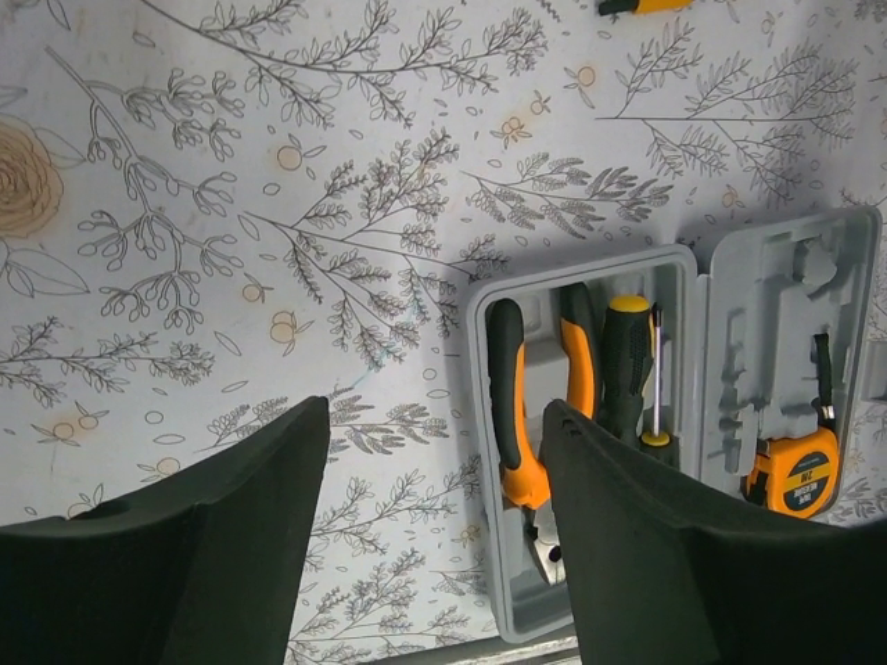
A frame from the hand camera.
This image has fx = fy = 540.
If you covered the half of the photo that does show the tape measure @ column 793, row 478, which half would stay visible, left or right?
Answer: left
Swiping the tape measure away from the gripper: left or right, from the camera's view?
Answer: right
